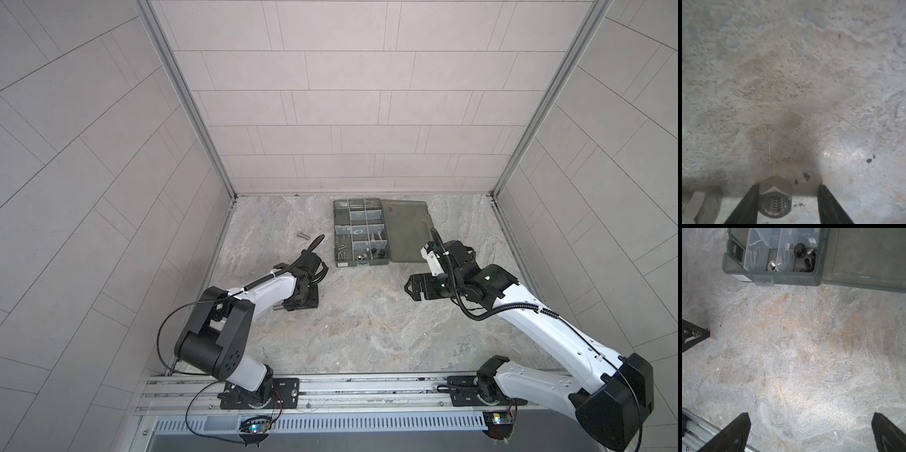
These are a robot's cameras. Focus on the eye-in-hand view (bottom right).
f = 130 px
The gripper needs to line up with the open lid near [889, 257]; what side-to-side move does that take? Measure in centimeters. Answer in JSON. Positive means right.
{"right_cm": 13.7}
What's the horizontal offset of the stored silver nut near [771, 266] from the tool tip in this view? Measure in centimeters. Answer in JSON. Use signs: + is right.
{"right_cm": -7.8}
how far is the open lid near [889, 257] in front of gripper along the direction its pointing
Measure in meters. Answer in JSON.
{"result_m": 0.191}
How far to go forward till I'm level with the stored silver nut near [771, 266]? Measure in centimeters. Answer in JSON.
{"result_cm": 25.0}
